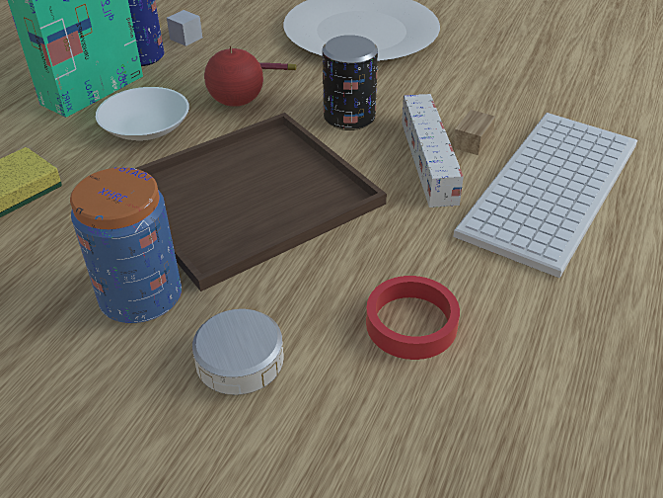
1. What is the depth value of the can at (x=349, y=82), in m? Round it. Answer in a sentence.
The range from the camera to the can at (x=349, y=82) is 0.98 m.
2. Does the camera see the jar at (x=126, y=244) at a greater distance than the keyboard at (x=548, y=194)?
no
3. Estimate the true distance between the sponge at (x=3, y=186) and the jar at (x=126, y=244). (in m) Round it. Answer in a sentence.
The segment joining the sponge at (x=3, y=186) and the jar at (x=126, y=244) has a length of 0.30 m.
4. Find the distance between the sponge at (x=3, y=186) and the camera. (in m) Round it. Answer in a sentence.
By my estimate, the sponge at (x=3, y=186) is 0.90 m from the camera.
